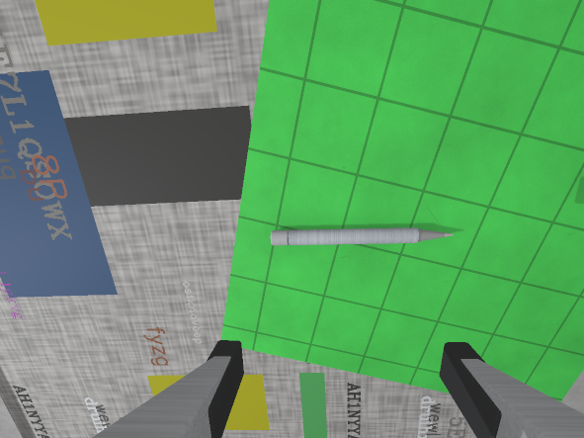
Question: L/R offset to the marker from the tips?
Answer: right 1.8 cm

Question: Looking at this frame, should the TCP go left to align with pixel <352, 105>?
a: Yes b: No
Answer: b

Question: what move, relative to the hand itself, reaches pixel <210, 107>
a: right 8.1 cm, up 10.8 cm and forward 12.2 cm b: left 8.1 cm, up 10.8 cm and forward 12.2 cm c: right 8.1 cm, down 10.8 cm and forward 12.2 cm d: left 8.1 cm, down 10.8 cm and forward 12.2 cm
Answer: b

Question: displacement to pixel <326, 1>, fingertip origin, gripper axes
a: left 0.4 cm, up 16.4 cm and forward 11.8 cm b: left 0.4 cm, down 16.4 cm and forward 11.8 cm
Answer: a

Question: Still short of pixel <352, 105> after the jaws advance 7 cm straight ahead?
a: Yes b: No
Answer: a

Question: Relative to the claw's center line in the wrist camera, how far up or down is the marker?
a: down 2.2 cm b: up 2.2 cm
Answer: b

